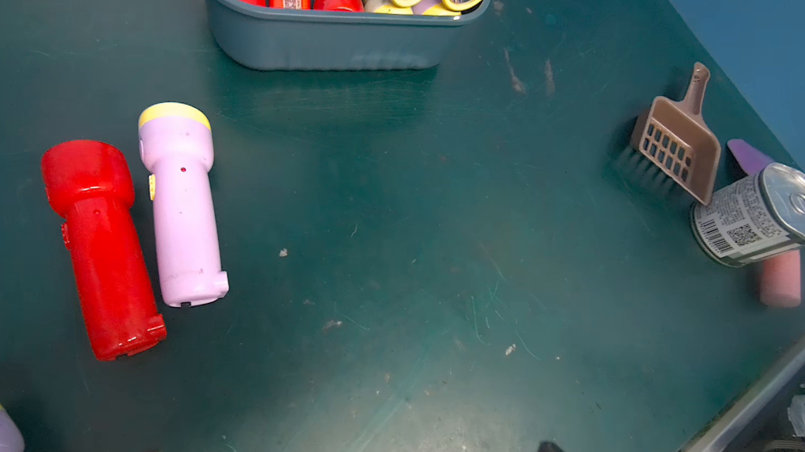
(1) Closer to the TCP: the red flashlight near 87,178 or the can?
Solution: the red flashlight
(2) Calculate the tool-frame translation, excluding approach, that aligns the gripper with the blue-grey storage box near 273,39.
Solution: left 2.2 in, up 3.3 in
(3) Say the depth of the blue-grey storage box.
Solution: 10.7 in
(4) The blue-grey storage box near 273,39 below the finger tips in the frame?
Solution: no
